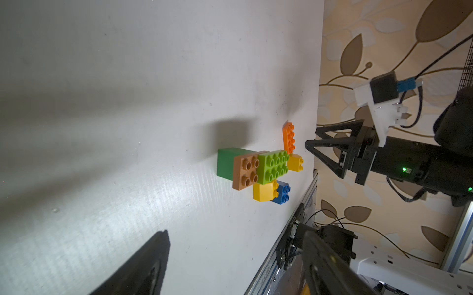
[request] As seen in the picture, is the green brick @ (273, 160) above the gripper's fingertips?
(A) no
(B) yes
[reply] (B)
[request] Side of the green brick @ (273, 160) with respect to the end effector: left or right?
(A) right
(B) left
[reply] (A)
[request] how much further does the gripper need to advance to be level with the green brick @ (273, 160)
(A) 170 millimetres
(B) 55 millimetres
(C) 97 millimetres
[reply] (C)
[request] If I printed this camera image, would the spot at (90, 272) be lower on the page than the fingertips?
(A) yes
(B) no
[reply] (A)
